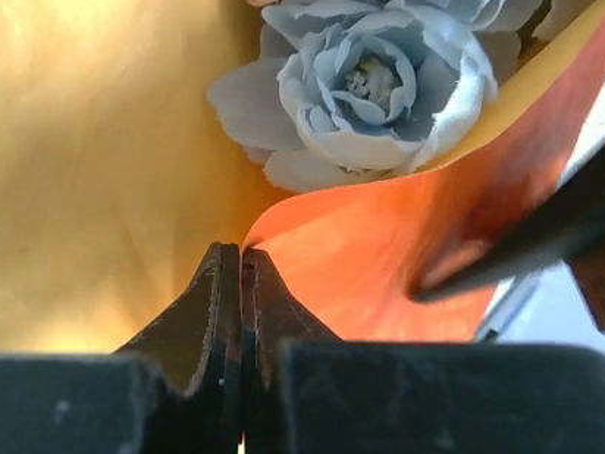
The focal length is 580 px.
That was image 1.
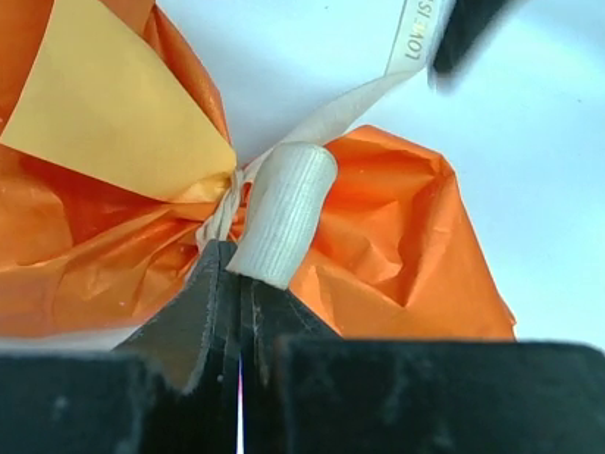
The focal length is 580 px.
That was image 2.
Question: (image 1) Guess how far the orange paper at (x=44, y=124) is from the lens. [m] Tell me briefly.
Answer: Depth: 0.113 m.

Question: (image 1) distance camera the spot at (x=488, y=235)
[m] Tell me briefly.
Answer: Roughly 0.277 m from the viewpoint.

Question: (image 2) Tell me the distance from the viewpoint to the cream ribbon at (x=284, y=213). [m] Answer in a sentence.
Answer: It's 0.108 m away.

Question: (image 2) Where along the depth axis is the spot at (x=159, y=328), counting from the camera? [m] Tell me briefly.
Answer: 0.089 m or so.

